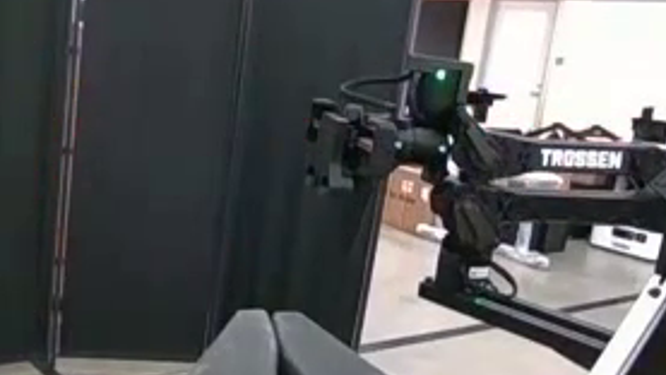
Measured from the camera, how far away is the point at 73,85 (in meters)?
2.258

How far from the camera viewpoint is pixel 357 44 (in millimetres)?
2357

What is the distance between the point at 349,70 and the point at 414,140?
1.491 m

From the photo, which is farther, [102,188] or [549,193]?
[102,188]

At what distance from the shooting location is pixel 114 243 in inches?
95.51

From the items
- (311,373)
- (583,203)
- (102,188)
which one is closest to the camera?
(311,373)

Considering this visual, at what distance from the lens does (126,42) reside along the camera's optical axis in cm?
232.8

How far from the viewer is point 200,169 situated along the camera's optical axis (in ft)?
8.328

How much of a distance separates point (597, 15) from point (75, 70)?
4.075 metres

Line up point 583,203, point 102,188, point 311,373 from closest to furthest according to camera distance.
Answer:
1. point 311,373
2. point 583,203
3. point 102,188

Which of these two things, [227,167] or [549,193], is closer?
[549,193]

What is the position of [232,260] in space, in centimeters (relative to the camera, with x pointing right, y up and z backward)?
(-35.3, -25.3, -265.3)

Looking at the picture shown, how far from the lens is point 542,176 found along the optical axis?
36.04 inches

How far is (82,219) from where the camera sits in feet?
7.725

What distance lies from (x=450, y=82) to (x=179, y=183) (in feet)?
5.682

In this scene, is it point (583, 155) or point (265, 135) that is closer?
point (583, 155)

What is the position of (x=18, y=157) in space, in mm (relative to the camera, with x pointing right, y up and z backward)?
(-940, 91, -2198)

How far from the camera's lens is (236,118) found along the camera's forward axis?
2581 millimetres

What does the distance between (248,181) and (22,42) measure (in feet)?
2.812

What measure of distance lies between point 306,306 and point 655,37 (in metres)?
3.788

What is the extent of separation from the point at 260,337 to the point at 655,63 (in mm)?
5696

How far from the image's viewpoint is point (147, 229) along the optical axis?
2480 millimetres

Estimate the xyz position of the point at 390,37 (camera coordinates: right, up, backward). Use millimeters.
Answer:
(153, 430, -2302)
